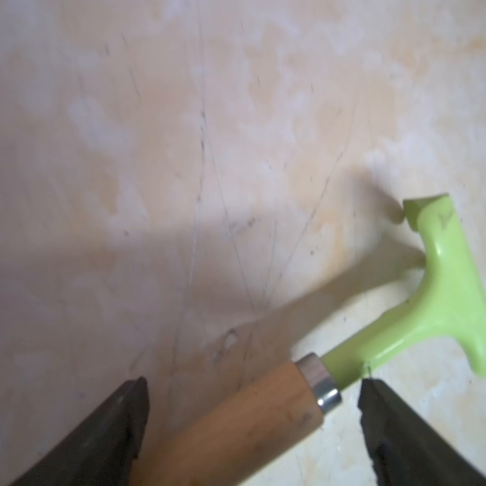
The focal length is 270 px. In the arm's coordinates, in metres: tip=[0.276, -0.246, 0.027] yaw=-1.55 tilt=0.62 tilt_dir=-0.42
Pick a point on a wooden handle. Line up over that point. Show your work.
Wooden handle: at (248, 426)
Going straight down, the gripper lands at: (252, 394)
Offset right in the image: about -0.003 m
Offset up in the image: about -0.007 m
Image right, in the arm's axes = (cos(yaw), sin(yaw)) = (cos(-1.55), sin(-1.55)) = (0.021, -1.000)
Image up, in the arm's axes = (-sin(yaw), cos(yaw)) = (1.000, 0.021)
Move = offset right * image right + offset up * image up = -0.003 * (0.021, -1.000) + (-0.007) * (1.000, 0.021) = (-0.007, 0.003) m
Goal = tip + move = (0.276, -0.246) + (-0.007, 0.003) = (0.269, -0.243) m
Length of the move = sqrt((-0.007)^2 + 0.003^2) = 0.008 m
Lined up before moving (within 0.02 m)? 0.008 < 0.02, so yes
